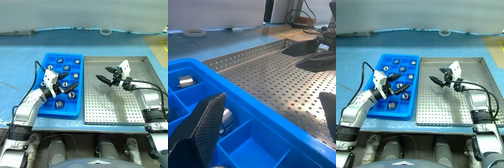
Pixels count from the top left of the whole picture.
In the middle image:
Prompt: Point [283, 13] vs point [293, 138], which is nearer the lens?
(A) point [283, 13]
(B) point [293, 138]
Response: B

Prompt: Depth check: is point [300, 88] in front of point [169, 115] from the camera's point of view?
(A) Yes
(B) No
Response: B

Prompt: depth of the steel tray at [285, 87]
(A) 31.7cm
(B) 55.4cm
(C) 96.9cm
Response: A

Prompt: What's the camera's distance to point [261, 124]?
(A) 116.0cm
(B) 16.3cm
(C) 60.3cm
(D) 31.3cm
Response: B

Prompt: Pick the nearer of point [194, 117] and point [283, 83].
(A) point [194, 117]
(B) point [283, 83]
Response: A

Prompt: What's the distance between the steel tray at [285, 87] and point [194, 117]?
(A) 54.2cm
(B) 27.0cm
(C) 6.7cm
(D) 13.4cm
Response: B

